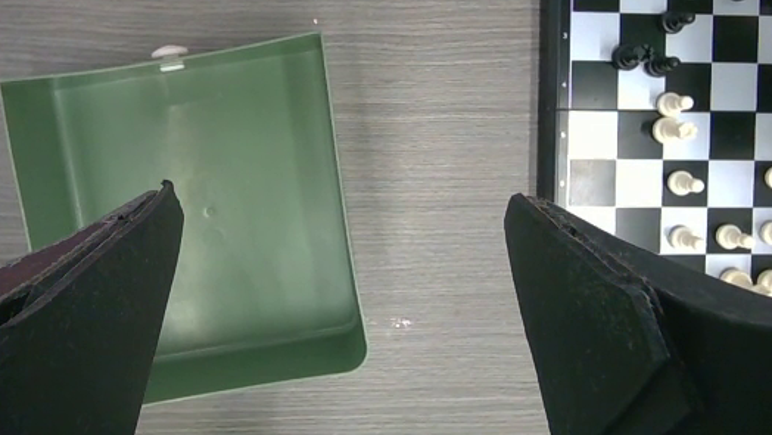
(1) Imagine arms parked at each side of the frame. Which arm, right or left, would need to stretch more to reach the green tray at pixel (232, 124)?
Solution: right
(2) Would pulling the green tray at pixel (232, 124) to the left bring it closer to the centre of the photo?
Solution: no
